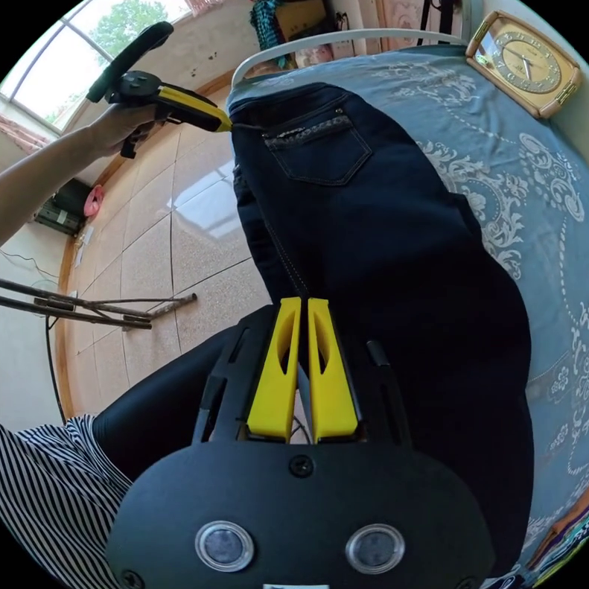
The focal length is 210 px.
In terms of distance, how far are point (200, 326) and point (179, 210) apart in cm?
115.4

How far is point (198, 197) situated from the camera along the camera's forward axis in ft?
5.471

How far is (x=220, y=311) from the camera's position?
1331 millimetres

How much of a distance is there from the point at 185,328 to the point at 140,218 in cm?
158.6

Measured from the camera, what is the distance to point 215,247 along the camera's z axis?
4.800ft

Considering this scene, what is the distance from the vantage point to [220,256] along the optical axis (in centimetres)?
142.7

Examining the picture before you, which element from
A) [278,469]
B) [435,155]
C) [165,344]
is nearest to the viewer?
[278,469]

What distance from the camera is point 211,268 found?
1.432 meters

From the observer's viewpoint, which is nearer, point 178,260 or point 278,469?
point 278,469

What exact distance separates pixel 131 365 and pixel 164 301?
2.594 ft

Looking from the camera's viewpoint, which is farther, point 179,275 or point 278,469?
point 179,275

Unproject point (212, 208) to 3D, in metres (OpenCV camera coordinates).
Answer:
(-0.675, -0.711, 1.571)

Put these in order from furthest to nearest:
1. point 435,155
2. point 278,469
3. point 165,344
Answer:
point 165,344, point 435,155, point 278,469

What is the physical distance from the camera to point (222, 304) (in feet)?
4.389

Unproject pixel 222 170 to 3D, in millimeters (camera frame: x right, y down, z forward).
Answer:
(-661, -1126, 1654)

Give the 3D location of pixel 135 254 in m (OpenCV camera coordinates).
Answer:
(-1.688, -0.442, 1.831)

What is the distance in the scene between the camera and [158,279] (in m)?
1.607

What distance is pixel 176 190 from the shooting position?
5.965 feet

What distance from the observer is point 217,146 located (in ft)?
5.848

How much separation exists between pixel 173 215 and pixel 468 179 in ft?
7.047

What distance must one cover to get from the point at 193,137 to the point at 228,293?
2239 mm

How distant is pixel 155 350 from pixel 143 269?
810 mm
